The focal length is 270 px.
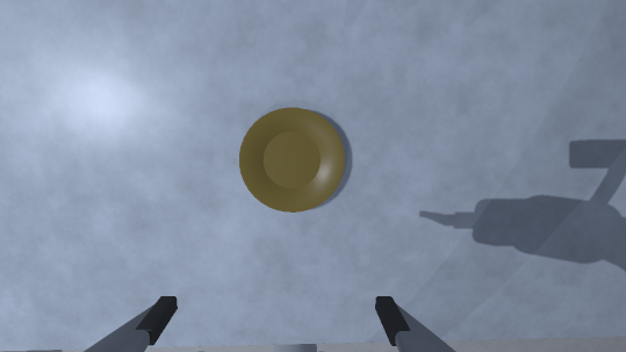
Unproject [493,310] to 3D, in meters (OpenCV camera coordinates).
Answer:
(0.280, 0.212, 0.455)

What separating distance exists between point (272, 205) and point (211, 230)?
0.342ft

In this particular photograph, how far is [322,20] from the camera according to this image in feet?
1.161

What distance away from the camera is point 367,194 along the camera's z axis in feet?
1.326

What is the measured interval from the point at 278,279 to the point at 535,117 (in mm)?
434

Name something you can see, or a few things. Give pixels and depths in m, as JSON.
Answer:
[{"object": "plate", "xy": [292, 159], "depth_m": 0.383}]

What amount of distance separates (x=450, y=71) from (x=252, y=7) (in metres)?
0.275

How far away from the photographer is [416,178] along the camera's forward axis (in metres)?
0.404

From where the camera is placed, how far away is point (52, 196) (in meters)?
0.373

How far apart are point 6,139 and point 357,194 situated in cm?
50.8

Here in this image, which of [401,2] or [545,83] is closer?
[401,2]

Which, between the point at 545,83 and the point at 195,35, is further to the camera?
the point at 545,83

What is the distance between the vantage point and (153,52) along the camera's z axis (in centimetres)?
34.6

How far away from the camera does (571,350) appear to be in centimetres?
134.5

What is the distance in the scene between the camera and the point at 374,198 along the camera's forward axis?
1.332 feet

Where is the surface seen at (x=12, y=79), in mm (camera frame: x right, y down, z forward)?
(-412, -132, 339)

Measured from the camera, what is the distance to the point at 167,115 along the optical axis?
0.363m
